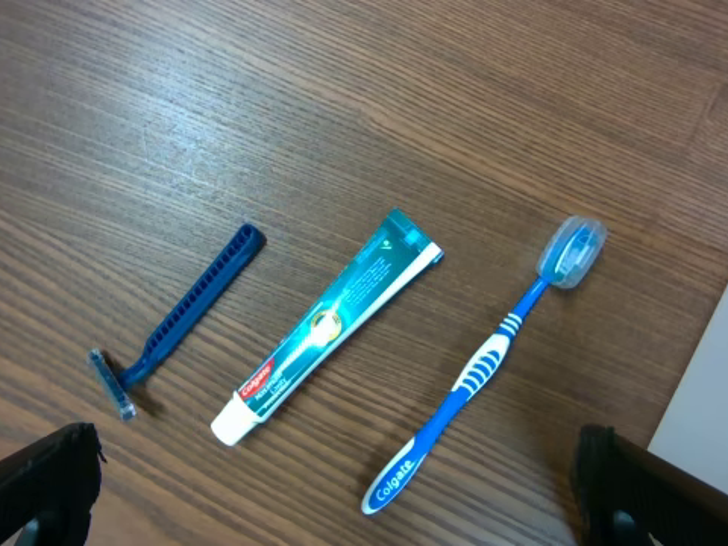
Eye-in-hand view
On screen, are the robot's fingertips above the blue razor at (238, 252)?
Nope.
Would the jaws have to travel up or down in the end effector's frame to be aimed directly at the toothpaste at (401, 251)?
Down.
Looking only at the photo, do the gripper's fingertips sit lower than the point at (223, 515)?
Nope.
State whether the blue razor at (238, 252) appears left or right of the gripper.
Left.
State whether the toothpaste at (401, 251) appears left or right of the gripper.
Right.
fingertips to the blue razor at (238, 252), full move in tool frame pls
50 millimetres left / 28 millimetres down / 159 millimetres forward.
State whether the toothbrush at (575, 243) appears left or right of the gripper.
Right.
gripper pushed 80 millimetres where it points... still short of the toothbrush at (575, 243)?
Yep.
